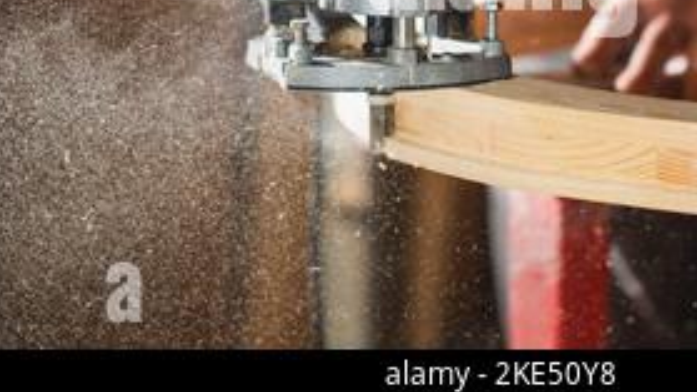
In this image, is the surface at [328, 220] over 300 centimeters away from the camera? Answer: No.
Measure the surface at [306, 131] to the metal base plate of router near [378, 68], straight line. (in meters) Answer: 0.318
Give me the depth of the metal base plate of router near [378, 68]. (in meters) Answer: 1.603
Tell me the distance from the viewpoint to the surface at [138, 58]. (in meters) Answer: 1.873
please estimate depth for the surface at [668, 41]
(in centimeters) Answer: 185.9
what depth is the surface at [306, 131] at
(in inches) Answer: 75.2
